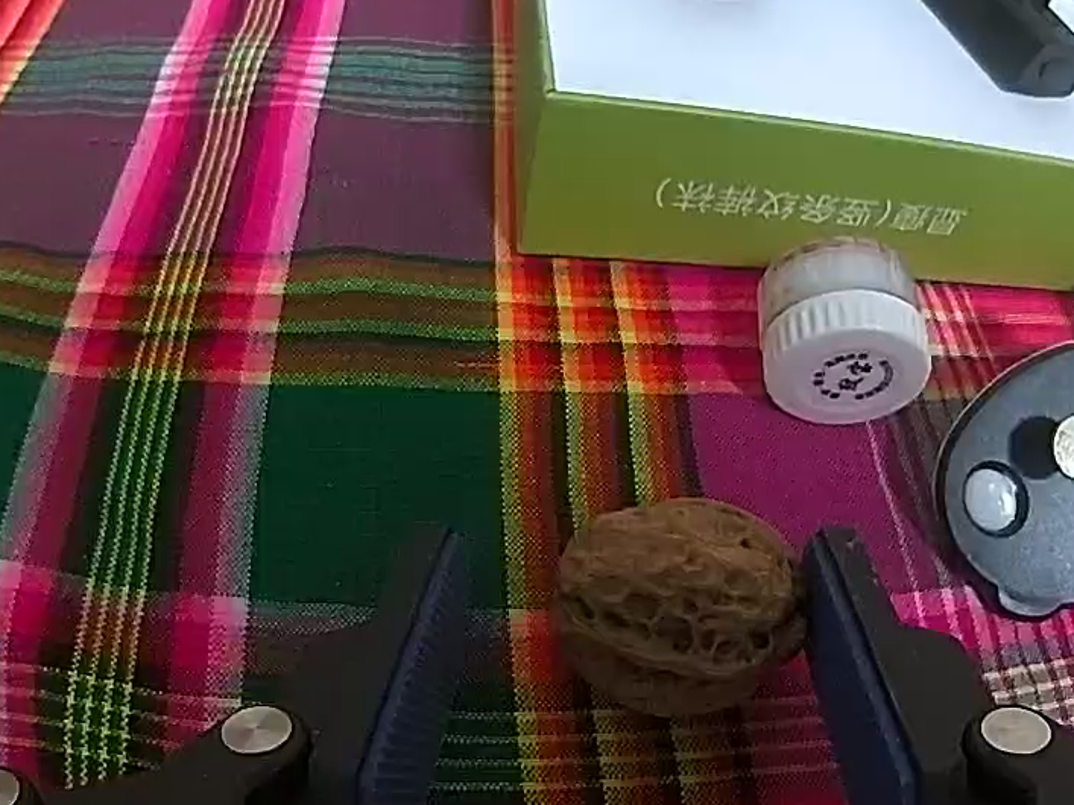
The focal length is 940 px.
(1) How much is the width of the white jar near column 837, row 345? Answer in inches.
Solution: The estimated width of the white jar near column 837, row 345 is 1.0 in.
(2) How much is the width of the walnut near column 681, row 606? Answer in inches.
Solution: The estimated width of the walnut near column 681, row 606 is 1.2 in.
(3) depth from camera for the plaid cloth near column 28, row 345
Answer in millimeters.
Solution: The plaid cloth near column 28, row 345 is at a depth of 133 mm.
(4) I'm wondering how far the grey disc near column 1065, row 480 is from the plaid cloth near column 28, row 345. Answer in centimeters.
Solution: Taking depth into account, the plaid cloth near column 28, row 345 and the grey disc near column 1065, row 480 are 17.1 cm apart.
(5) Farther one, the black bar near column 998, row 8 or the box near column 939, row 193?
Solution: Of the pair the black bar near column 998, row 8 and the box near column 939, row 193, the one farther out is the black bar.
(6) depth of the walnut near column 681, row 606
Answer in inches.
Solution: The estimated depth of the walnut near column 681, row 606 from the camera is 4.1 in.
